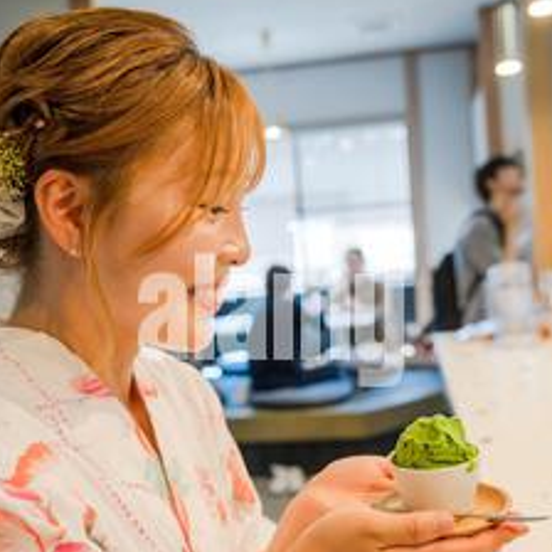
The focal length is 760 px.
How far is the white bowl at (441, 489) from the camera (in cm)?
61.0
